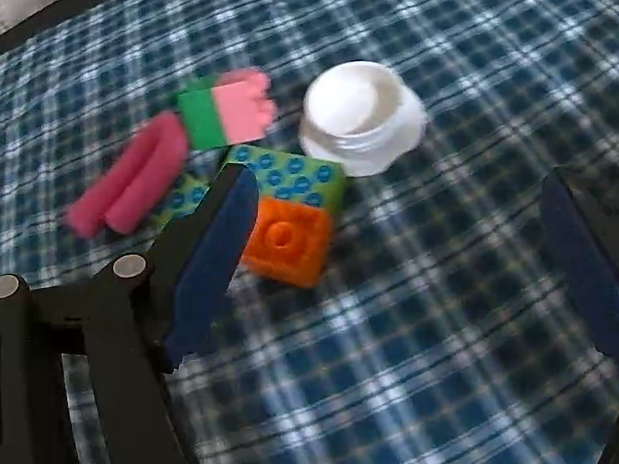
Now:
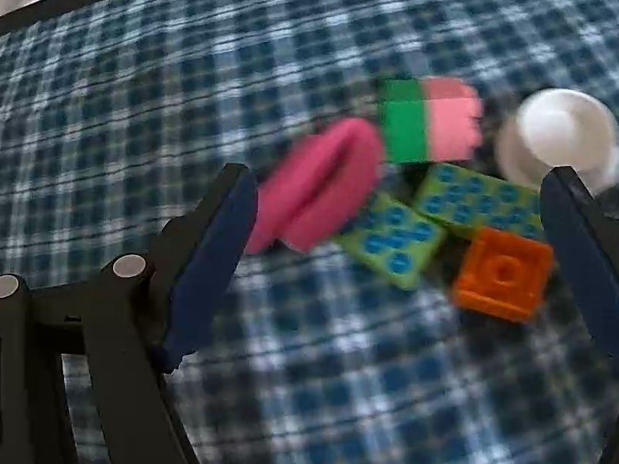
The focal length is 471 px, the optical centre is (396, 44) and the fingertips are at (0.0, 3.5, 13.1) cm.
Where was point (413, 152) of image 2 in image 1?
[212, 139]
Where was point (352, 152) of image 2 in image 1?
[157, 146]
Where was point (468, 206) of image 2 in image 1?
[259, 180]
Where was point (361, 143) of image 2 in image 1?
[164, 138]
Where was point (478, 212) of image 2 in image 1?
[266, 185]
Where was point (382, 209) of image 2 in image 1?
[188, 190]
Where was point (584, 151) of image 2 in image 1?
[373, 117]
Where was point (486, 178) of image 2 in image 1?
[279, 154]
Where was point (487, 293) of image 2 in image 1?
[267, 258]
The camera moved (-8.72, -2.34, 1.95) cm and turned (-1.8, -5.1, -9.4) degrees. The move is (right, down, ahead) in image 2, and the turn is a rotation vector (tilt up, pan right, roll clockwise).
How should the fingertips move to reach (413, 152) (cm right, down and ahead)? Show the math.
In image 1: (212, 139)
Lens distortion: too large to triangulate
Depth by eye ~ 21.3 cm
Right of the camera = (x - centre x) * depth / focal length = (413 - 396) * 21.3 / 471 = 0.8 cm
Down from the camera = (y - centre y) * depth / focal length = (152 - 44) * 21.3 / 471 = 4.9 cm
Offset = (right, down, depth) - fingertips = (0.8, 4.9, 21.3) - (0.0, 3.5, 13.1) = (0.8, 1.4, 8.2) cm
Between the fingers? no
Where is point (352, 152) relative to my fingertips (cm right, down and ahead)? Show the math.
In image 1: (157, 146)
Lens distortion: too large to triangulate
Depth by eye ~ 20.6 cm
Right of the camera = (x - centre x) * depth / focal length = (352 - 396) * 20.6 / 471 = -1.9 cm
Down from the camera = (y - centre y) * depth / focal length = (152 - 44) * 20.6 / 471 = 4.7 cm
Offset = (right, down, depth) - fingertips = (-1.9, 4.7, 20.6) - (0.0, 3.5, 13.1) = (-1.9, 1.2, 7.5) cm
Between the fingers? no
